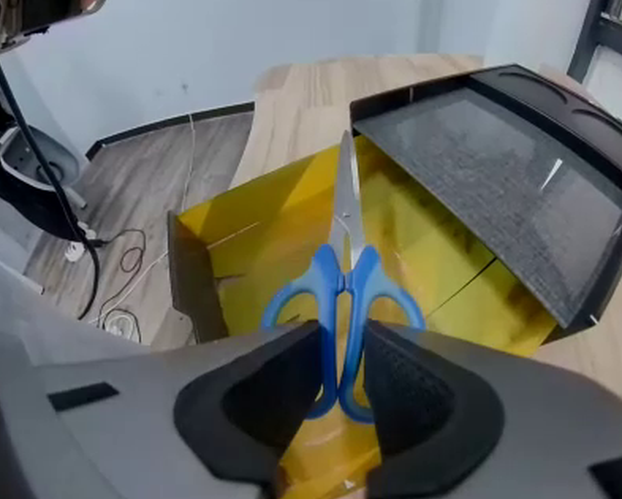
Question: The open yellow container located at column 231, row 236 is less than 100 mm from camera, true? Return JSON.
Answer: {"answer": false}

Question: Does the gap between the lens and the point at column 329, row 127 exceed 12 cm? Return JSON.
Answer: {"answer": true}

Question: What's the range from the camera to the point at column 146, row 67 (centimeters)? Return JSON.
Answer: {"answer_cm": 133.5}

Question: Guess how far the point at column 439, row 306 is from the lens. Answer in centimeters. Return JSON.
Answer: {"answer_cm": 14.8}

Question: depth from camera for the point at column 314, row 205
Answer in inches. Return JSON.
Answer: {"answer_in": 8.3}

